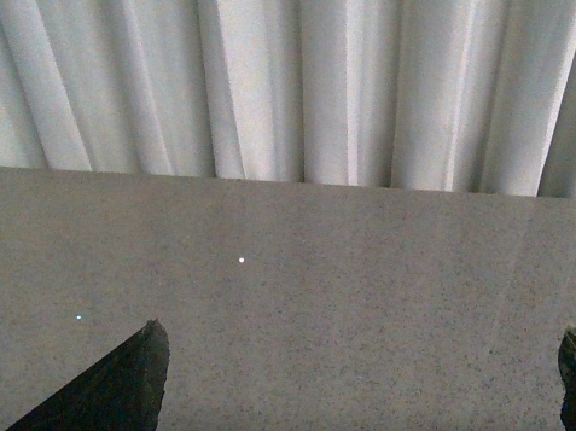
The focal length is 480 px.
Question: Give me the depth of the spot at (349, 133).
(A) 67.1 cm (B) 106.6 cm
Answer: (A) 67.1 cm

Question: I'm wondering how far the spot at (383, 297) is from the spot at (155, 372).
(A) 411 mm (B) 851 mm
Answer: (A) 411 mm

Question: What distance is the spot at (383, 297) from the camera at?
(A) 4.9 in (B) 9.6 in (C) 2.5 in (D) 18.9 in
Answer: (D) 18.9 in

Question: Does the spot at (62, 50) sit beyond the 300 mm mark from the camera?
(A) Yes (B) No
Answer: (A) Yes

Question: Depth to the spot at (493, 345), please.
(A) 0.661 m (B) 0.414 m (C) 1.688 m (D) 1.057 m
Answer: (B) 0.414 m

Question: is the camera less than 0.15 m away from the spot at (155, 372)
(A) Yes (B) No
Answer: (A) Yes

